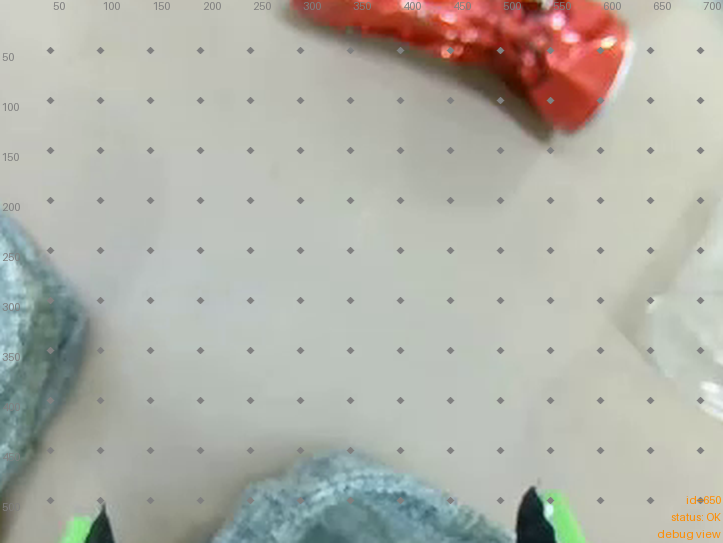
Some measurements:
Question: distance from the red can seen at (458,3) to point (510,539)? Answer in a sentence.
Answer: The red can seen at (458,3) and point (510,539) are 17.6 centimeters apart.

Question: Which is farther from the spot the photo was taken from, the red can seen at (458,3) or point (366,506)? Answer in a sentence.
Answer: Of the two, the red can seen at (458,3) and point (366,506), the farther is the red can seen at (458,3).

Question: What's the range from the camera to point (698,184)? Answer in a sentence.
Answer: The estimated depth of point (698,184) from the camera is 30.5 centimeters.

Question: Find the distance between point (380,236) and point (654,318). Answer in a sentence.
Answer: The segment joining point (380,236) and point (654,318) has a length of 12.0 centimeters.

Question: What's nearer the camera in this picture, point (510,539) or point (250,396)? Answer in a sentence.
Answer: Between point (510,539) and point (250,396), the one more in the foreground is point (510,539).

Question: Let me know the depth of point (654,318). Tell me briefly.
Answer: The depth of point (654,318) is 28.5 centimeters.

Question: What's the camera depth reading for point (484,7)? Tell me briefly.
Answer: Point (484,7) lies at roughly 24.6 centimeters from the camera.

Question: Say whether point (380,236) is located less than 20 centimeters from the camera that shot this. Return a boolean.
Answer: false

